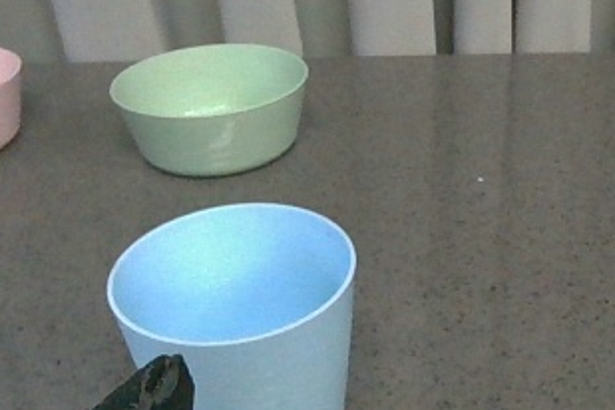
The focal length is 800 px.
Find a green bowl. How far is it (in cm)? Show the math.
Position in the image: (200, 124)
Opposite edges: (124, 116), (300, 103)
Size in pixels = √((300 - 124)² + (116 - 103)²) = 176 px
Physical size ≈ 10.1 cm
Depth = focal length × physical size / size in pixels = 800 × 10.1 / 176 = 45.9 cm
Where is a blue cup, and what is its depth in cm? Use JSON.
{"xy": [239, 291], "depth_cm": 29.0}
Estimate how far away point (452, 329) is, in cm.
35.1
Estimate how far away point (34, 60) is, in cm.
67.5
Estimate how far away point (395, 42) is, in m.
0.648
